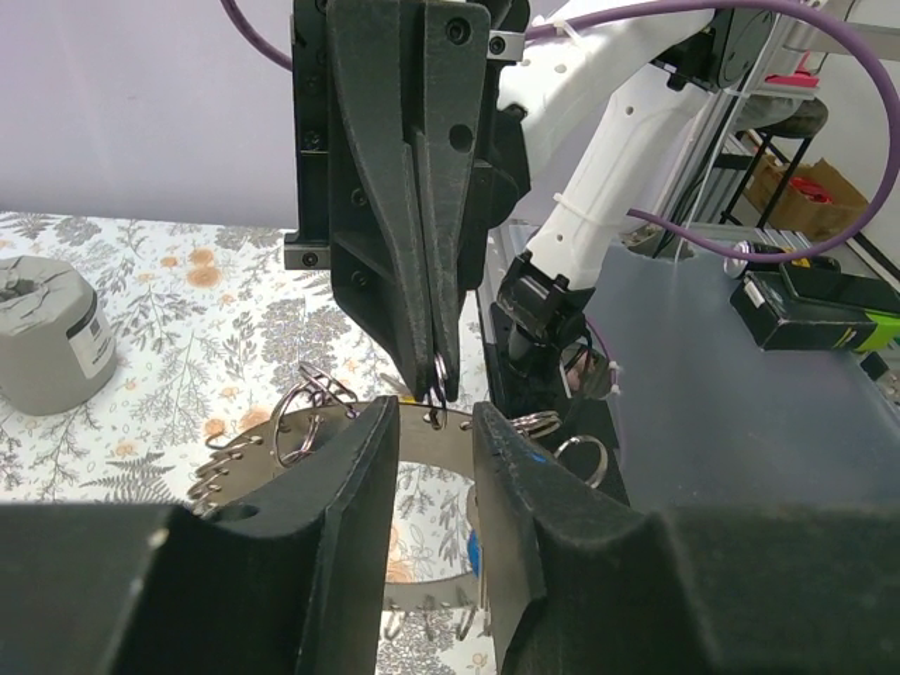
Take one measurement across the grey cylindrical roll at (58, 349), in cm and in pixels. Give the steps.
Physical size ≈ 14.5 cm
Edges: (58, 260), (58, 412)
Size in the image = 412 − 260 = 152 px
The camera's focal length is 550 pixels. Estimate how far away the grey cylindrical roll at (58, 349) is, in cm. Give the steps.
Distance = focal length × physical size / size in the image = 550 × 14.5 / 152 = 52.5 cm
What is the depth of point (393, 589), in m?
0.449
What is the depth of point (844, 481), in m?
0.585
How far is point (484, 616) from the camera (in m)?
0.446
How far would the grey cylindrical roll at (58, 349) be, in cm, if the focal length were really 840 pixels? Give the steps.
Distance = focal length × physical size / size in the image = 840 × 14.5 / 152 = 80.1 cm
